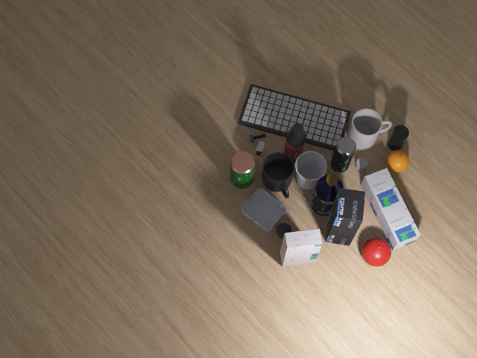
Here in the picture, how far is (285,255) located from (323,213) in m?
0.204

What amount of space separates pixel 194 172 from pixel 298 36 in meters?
0.535

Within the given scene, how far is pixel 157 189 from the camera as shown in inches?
80.97

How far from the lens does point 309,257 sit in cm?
192.6

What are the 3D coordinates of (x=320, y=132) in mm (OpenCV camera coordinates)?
(234, -132, 2108)

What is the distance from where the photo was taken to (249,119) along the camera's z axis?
6.947ft

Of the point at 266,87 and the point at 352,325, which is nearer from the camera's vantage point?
the point at 352,325

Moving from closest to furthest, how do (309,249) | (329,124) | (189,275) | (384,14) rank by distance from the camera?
(309,249)
(189,275)
(329,124)
(384,14)

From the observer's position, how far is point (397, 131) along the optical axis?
203.8 centimetres

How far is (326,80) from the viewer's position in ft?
7.164

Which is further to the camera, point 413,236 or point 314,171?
point 314,171

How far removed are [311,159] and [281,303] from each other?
397mm

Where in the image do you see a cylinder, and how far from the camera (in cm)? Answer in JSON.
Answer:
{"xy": [398, 137], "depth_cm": 203.2}

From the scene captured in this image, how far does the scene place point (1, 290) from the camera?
1952mm

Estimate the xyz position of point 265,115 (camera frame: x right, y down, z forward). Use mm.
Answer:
(78, -180, 2122)

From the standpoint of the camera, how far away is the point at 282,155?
202.3cm

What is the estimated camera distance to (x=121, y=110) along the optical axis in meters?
2.144

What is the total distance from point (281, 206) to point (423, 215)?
15.38 inches
